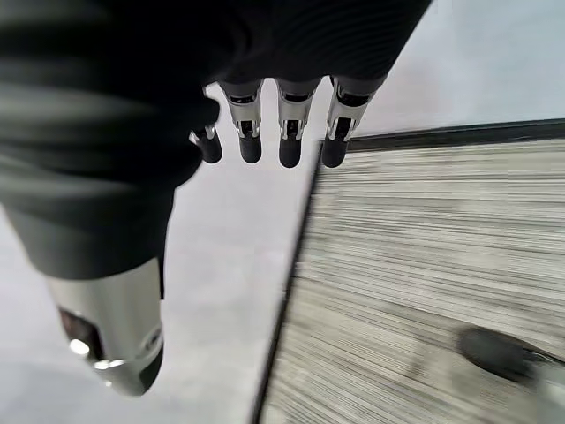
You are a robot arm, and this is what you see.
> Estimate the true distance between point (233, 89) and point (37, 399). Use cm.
46.1 centimeters
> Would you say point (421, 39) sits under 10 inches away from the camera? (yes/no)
no
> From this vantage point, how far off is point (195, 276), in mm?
502 millimeters
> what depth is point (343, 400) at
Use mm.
641 millimeters
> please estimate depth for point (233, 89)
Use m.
0.103 meters
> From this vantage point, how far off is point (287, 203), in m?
0.675 meters
